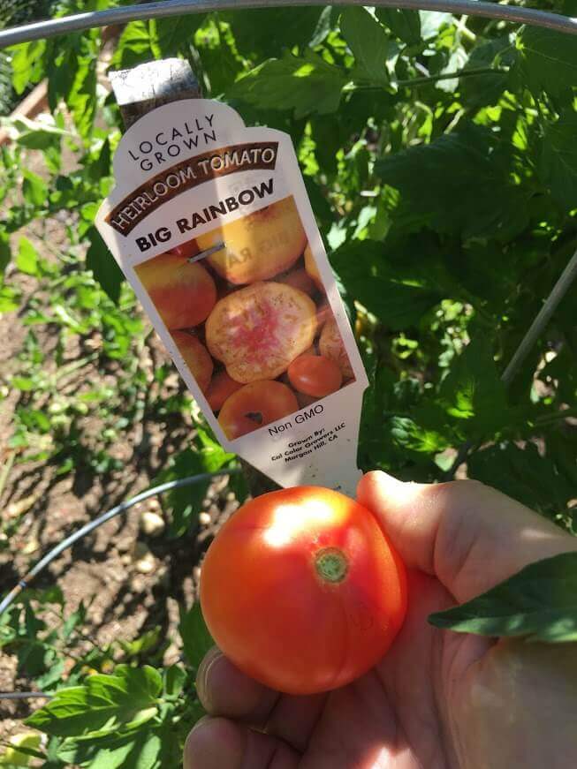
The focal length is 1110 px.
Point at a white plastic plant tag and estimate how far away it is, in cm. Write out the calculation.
Position in the image: (239, 287)
Endpoints: (160, 107), (327, 486)
Size in pixels = sqrt((327 - 160)^2 + (486 - 107)^2) = 414 px
Physical size ≈ 12.7 cm
Distance = focal length * physical size / size in pixels = 1110 * 12.7 / 414 = 34.1 cm
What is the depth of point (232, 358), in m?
0.354
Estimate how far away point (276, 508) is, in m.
0.360
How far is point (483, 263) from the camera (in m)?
0.481
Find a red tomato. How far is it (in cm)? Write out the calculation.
Position in the image: (303, 589)
Endpoints: (245, 504), (361, 674)
Size in pixels = sqrt((361 - 245)^2 + (674 - 504)^2) = 206 px
Physical size ≈ 6.5 cm
Distance = focal length * physical size / size in pixels = 1110 * 6.5 / 206 = 35.0 cm
